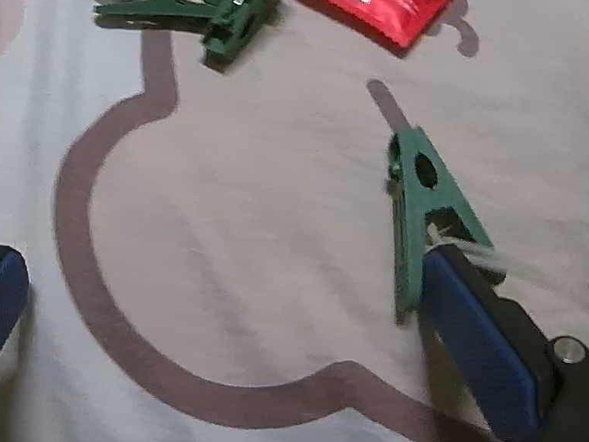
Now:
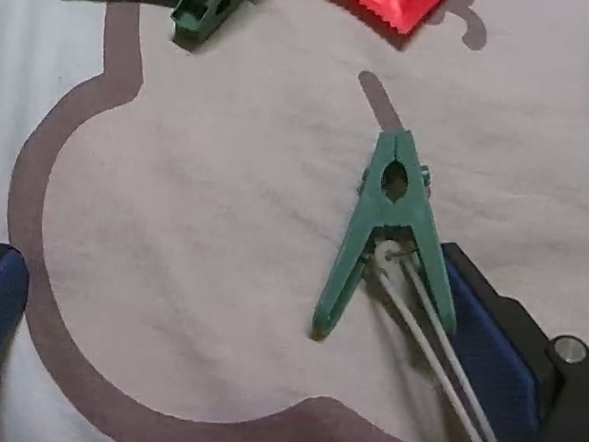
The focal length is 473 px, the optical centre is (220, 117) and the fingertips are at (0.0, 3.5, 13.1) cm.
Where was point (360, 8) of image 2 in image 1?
[365, 26]
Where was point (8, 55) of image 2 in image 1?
[52, 79]
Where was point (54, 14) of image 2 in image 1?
[94, 42]
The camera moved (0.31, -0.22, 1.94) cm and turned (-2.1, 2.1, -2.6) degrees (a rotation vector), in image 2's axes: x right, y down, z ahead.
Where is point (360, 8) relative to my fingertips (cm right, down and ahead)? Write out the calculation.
Same point in image 1: (365, 26)
Lens distortion: small
With the camera's turn undone = (365, 26) rotated by (2.1, -2.1, 2.6) degrees = (352, 15)
Shift in x = 352 - 360 = -8 px, too small to triangulate
Depth by eye ≈ 14.1 cm
Right of the camera ≈ 4.4 cm
Down from the camera ≈ -3.4 cm
From the fingertips = (right, down, depth) - fingertips = (4.4, -3.4, 14.1) - (0.0, 3.5, 13.1) = (4.4, -6.9, 1.0) cm
Is that point where the fingertips would close? no
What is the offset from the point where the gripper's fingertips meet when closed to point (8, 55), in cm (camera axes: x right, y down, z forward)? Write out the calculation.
Same point in image 1: (52, 79)
Lens distortion: too large to triangulate
Depth by eye ≈ 13.7 cm
Right of the camera ≈ -6.7 cm
Down from the camera ≈ -1.9 cm
From the fingertips = (right, down, depth) - fingertips = (-6.7, -1.9, 13.7) - (0.0, 3.5, 13.1) = (-6.7, -5.4, 0.6) cm
Is that point where the fingertips would close? no
